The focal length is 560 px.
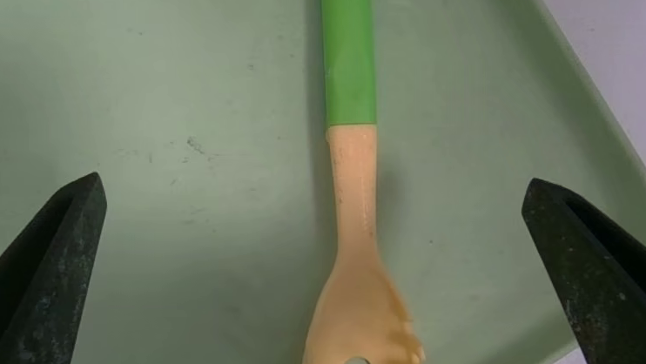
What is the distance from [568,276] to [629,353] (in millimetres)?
21

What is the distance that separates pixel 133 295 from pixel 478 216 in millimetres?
111

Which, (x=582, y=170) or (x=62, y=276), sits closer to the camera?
(x=62, y=276)

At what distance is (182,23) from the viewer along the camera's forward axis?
0.173 m

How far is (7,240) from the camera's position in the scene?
0.165 metres

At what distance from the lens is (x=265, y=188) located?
0.572ft

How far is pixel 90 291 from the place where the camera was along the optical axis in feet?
0.549

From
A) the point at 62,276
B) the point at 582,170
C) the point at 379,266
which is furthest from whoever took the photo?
the point at 582,170

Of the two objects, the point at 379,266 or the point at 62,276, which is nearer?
the point at 62,276

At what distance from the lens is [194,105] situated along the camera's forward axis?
0.173 m

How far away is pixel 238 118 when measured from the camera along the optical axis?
0.174 meters

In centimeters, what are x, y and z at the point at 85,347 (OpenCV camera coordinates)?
(-7.4, 5.1, 16.7)

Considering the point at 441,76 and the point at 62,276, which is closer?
the point at 62,276

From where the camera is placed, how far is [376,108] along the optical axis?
0.587 feet

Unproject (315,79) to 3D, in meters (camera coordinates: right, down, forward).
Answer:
(-0.003, -0.032, 0.177)

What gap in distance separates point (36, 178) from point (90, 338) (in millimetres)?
52

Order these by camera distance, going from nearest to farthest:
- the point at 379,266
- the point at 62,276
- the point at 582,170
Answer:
the point at 62,276 < the point at 379,266 < the point at 582,170

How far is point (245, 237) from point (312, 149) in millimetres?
34

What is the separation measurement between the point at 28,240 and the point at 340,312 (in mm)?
97

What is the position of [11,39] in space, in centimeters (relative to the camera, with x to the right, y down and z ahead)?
(-9.6, -4.4, 16.7)

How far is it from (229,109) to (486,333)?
108 mm

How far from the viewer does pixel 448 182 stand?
181 mm

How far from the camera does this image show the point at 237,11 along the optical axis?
0.175 meters
